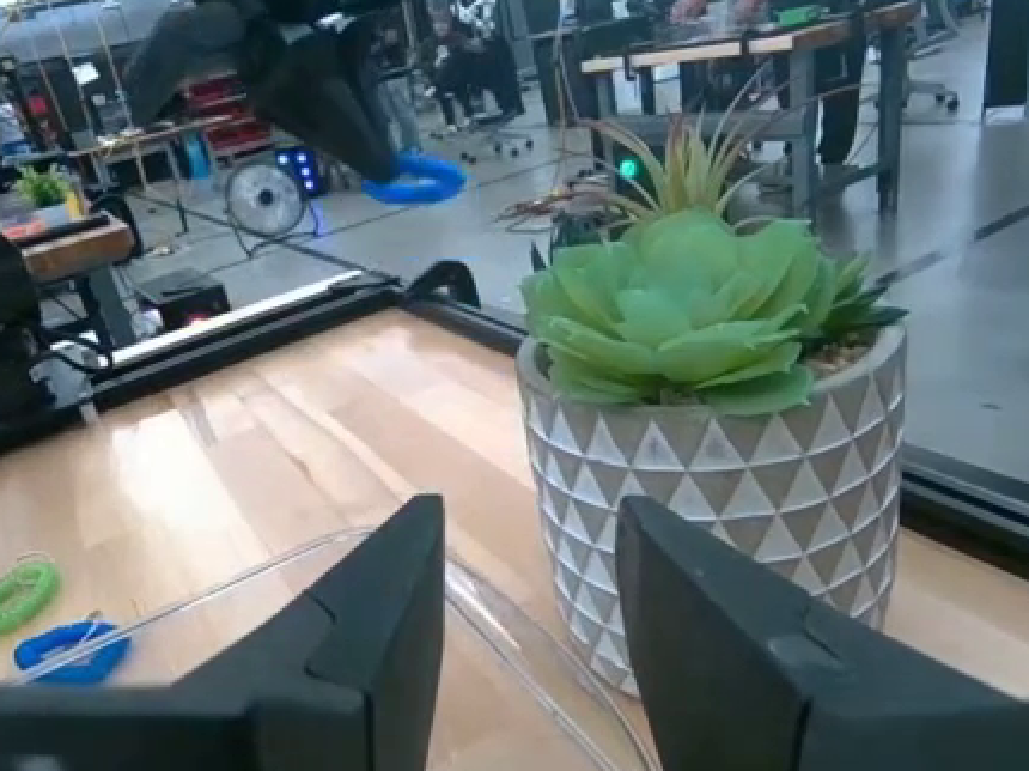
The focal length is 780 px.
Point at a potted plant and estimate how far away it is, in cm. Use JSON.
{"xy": [709, 360], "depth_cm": 21.1}
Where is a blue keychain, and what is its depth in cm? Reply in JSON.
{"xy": [439, 178], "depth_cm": 39.7}
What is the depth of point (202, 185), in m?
4.004
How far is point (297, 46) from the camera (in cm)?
35.7
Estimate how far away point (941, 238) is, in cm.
303.5
